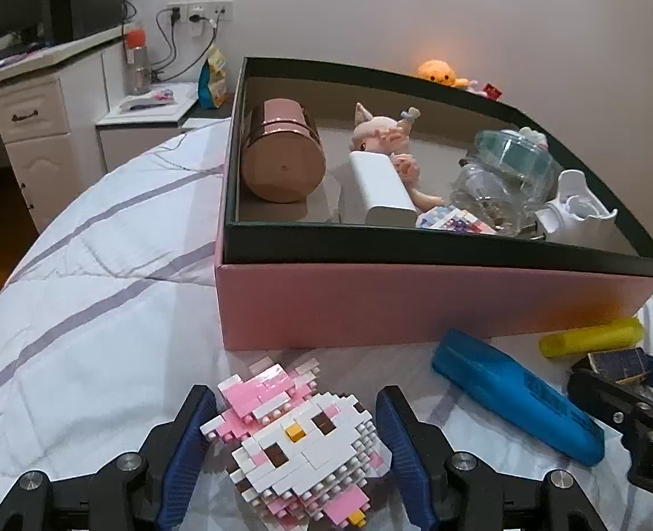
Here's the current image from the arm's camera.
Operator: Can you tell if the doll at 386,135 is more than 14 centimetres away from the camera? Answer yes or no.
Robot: yes
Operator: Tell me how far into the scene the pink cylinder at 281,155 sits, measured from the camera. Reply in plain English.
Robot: 17.1 centimetres from the camera.
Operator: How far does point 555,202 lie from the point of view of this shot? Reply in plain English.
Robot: Approximately 20.0 centimetres.
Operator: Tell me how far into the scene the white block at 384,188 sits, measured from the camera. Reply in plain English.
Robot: Roughly 14.8 centimetres.
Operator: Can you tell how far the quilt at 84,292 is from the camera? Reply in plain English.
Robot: Maybe 12.9 centimetres.
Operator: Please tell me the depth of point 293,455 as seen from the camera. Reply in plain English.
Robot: Estimated at 8.1 centimetres.
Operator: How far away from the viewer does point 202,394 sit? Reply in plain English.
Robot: The camera is 9.9 centimetres from point 202,394.
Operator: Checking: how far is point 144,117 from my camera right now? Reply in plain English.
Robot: 91.3 centimetres or so.
